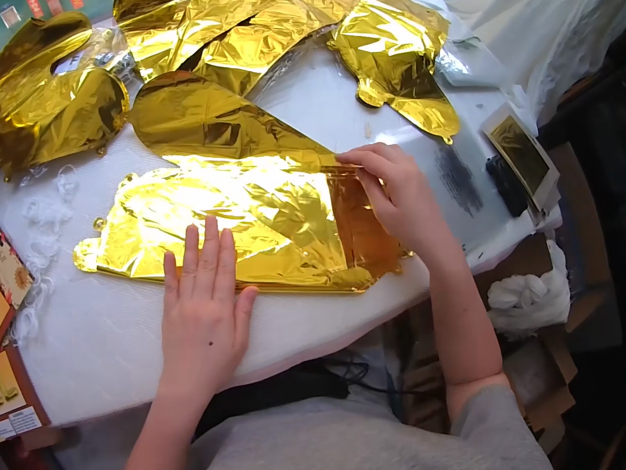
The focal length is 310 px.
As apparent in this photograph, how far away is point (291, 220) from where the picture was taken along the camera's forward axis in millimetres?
358

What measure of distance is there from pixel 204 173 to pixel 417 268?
290mm

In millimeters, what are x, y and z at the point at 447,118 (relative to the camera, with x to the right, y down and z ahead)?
(229, -200, 465)

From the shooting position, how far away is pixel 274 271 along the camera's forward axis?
326 millimetres

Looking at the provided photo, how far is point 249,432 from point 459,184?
447 millimetres

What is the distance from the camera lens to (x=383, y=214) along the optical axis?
1.033 ft

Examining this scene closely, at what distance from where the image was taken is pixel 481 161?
0.478 meters

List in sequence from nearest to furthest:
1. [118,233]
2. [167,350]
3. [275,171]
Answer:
[167,350], [118,233], [275,171]

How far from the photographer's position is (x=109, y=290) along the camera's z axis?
0.288 m

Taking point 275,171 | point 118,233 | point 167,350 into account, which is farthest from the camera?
point 275,171

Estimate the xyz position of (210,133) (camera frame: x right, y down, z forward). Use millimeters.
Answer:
(-121, -126, 353)

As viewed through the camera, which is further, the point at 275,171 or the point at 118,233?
the point at 275,171

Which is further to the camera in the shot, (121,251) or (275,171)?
(275,171)

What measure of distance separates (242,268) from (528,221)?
1.669ft

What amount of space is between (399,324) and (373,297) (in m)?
0.692

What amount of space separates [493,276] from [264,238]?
61.6 cm

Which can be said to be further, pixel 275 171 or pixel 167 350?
pixel 275 171

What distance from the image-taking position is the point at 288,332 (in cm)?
33.0

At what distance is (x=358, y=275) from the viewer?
36.5 centimetres

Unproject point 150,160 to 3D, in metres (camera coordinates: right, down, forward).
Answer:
(-0.196, -0.096, 0.336)

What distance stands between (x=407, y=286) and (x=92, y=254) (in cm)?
38.4

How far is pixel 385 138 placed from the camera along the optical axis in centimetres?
43.1

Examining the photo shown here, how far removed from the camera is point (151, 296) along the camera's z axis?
30.3 centimetres
